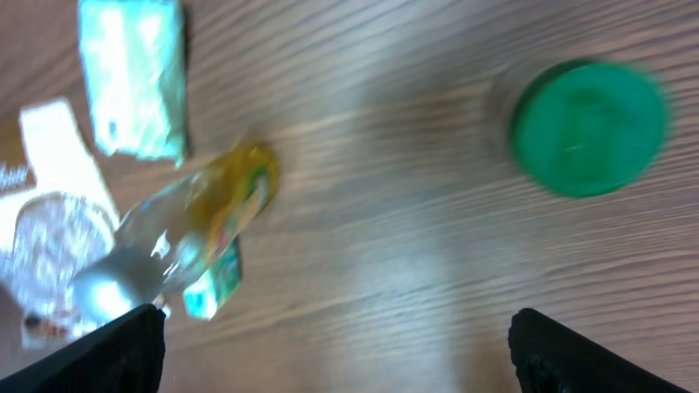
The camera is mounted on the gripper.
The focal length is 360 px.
the jar how wide
Reply in plain English.

Close to 0.065 m.

How long is it, the jar? Reply in plain English.

Around 0.106 m long.

Let me know the depth of the jar. Reply in plain English.

I'd say 0.161 m.

